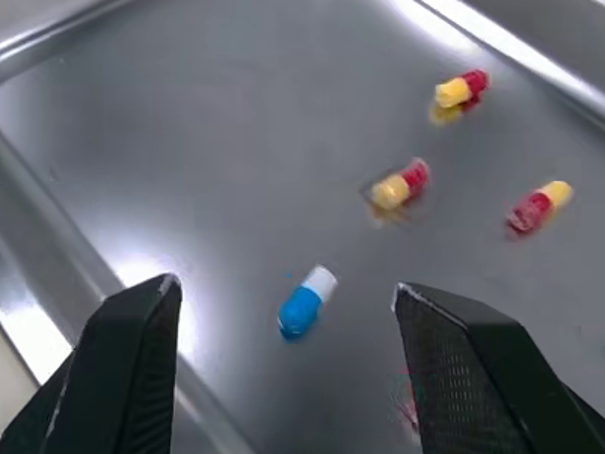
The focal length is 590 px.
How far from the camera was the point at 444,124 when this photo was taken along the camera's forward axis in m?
0.205

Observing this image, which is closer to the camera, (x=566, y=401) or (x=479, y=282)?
(x=566, y=401)

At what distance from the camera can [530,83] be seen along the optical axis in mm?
221

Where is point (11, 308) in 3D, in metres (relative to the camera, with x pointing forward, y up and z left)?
(0.122, -0.018, 0.064)

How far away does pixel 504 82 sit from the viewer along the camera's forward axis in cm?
22.1

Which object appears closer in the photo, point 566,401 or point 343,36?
point 566,401

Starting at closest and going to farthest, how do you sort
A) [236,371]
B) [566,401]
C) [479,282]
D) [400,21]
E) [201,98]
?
[566,401] < [236,371] < [479,282] < [201,98] < [400,21]

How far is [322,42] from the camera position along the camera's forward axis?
0.728ft

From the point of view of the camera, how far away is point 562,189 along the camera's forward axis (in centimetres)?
18.1

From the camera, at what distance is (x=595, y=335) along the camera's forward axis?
0.543 ft

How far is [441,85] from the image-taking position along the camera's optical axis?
216 mm

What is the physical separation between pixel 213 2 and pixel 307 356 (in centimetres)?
14.7

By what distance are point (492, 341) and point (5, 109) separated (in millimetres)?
171

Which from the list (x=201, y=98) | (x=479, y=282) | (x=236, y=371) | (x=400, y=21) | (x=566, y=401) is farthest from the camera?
(x=400, y=21)

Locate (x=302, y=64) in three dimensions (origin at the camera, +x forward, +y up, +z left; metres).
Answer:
(0.214, 0.058, 0.001)

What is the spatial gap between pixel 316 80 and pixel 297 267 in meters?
0.077

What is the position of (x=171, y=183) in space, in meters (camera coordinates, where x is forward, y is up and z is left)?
(0.176, 0.013, 0.040)

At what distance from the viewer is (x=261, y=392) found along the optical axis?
0.142 m

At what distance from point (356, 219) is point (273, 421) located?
6.7 centimetres

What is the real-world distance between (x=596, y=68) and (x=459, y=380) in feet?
0.567

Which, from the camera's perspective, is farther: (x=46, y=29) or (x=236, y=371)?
(x=46, y=29)

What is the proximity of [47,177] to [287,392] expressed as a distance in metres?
0.096

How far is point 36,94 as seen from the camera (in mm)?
189
